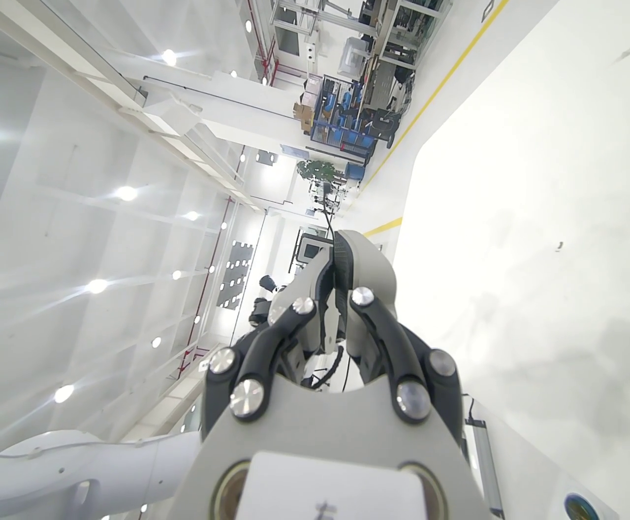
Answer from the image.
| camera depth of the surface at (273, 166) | 290.4in |
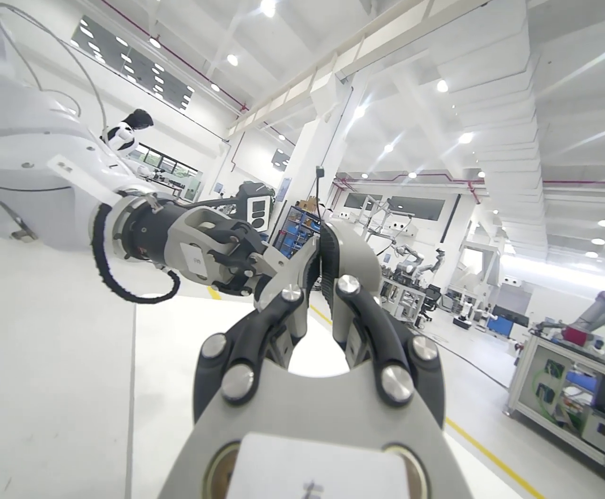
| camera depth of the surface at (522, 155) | 167.5in |
